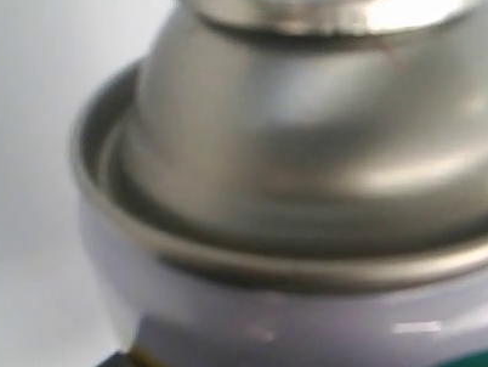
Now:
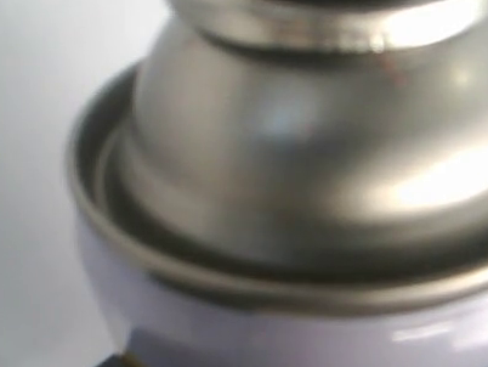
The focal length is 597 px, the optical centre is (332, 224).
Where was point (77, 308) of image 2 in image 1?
[30, 206]
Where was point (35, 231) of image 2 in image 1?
[13, 123]
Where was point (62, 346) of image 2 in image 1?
[6, 237]
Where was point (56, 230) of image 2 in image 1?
[32, 128]
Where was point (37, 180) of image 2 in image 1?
[28, 78]
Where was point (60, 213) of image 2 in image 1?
[40, 114]
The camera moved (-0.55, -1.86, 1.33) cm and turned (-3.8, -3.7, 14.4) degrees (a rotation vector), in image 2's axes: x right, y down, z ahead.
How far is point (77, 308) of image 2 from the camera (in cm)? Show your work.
In image 1: (30, 206)
Lens distortion: small
With the camera's turn undone = (30, 206) rotated by (3.8, 3.7, -14.4) degrees = (77, 237)
Parallax in y = 237 - 308 = -71 px
Pixels from centre = 237 - 224 = 13 px
Depth = (focal length × move down - pixels from centre × move ahead) / parallax = (597 × (-1.86) - 13 × 1.33) / (-71) = (-1110.42 - 17.29) / (-71) = -1127.71 / (-71) = 15.9 cm
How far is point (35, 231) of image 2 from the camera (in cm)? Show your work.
In image 1: (13, 123)
Lens distortion: small
With the camera's turn undone = (13, 123) rotated by (3.8, 3.7, -14.4) degrees = (39, 163)
Parallax in y = 163 - 231 = -68 px
Pixels from centre = 163 - 224 = -61 px
Depth = (focal length × move down - pixels from centre × move ahead) / parallax = (597 × (-1.86) - (-61) × 1.33) / (-68) = (-1110.42 - (-81.13)) / (-68) = -1029.29 / (-68) = 15.1 cm
